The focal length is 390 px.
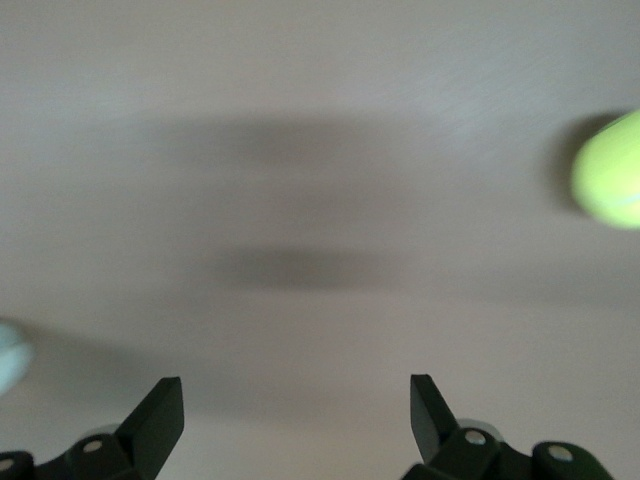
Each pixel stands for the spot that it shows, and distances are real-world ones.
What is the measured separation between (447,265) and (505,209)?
0.056 meters

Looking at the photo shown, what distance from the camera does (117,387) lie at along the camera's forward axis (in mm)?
366

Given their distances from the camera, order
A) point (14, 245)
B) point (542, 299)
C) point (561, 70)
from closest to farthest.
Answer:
point (561, 70), point (542, 299), point (14, 245)

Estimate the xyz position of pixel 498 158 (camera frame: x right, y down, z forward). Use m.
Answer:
(0.118, -0.056, 0.259)

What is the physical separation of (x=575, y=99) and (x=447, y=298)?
156 millimetres

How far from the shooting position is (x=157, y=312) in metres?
0.334

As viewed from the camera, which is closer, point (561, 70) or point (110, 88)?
point (561, 70)

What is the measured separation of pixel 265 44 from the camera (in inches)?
10.20

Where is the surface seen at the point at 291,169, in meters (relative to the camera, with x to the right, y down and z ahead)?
(-0.022, -0.052, 0.281)

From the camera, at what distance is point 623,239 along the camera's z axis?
0.261 m

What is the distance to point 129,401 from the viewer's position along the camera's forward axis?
1.207 ft

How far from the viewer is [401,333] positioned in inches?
12.05

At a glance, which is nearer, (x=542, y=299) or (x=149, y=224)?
(x=542, y=299)

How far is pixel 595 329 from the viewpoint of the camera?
282 millimetres

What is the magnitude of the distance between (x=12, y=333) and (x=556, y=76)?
19.33 inches

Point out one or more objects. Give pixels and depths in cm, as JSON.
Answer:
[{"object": "ball", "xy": [610, 169], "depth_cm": 22.1}]

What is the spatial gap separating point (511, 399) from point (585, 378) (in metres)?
0.056

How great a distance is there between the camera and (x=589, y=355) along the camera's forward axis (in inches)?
11.35
